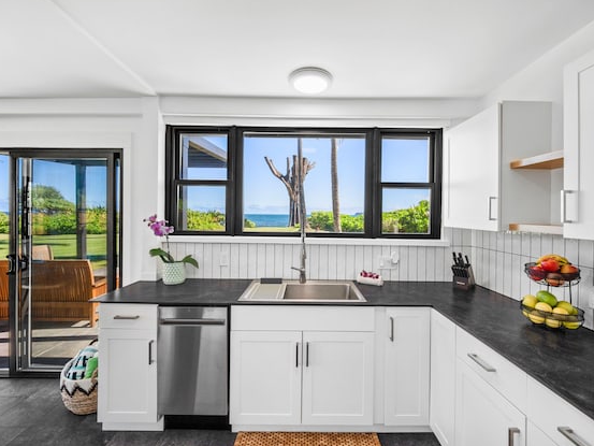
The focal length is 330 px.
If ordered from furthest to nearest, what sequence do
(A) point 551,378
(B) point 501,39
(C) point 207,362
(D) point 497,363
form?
1. (C) point 207,362
2. (B) point 501,39
3. (D) point 497,363
4. (A) point 551,378

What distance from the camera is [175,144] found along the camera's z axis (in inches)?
115

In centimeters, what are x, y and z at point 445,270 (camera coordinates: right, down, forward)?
(126, 40, 281)

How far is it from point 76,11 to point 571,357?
2.71m

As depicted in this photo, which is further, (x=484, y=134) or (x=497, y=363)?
(x=484, y=134)

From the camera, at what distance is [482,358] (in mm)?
1516

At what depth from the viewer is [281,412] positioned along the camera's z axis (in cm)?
214

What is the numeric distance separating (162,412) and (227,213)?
150cm

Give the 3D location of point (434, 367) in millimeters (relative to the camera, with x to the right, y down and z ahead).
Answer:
(854, 893, 2051)

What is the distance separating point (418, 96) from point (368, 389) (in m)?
2.19

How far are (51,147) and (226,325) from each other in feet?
7.15

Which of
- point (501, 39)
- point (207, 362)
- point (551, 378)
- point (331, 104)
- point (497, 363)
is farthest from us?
point (331, 104)

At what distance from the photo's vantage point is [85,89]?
8.55 ft

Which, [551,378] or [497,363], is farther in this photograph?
[497,363]

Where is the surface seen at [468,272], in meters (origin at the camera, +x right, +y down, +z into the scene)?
(1.33, 0.38, 2.55)

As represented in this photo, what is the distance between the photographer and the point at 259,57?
2059mm

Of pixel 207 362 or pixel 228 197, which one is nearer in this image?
pixel 207 362

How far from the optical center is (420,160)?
9.41 feet

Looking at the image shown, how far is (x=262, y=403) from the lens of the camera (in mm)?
2139

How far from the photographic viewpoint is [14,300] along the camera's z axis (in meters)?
2.86

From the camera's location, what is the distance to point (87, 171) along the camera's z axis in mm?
2851

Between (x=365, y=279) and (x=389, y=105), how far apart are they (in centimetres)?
143

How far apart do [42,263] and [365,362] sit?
276 cm
